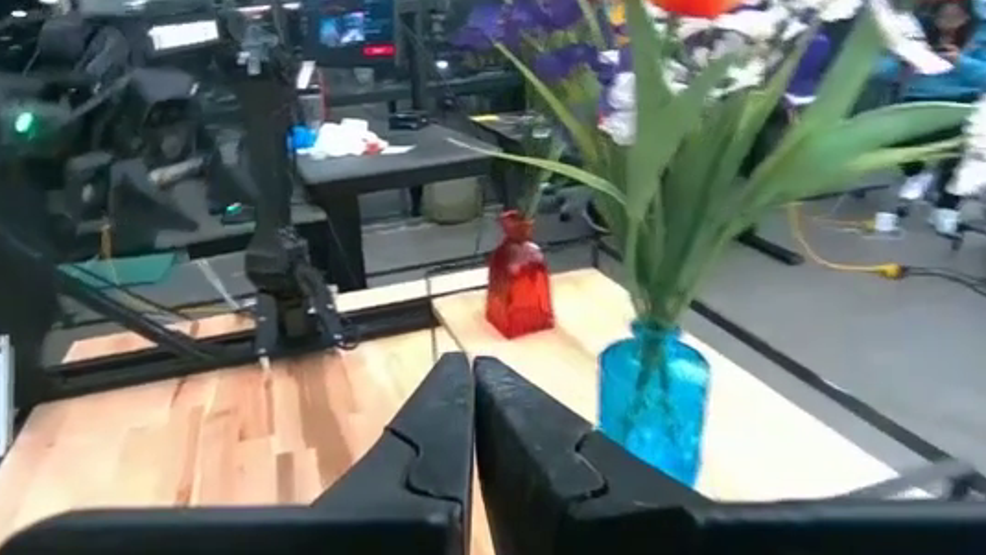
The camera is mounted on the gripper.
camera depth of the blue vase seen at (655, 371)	34.4 centimeters
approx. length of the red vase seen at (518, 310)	11.4 centimeters
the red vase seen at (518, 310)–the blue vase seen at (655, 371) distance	21.8 centimeters
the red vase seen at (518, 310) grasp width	5.7 centimeters
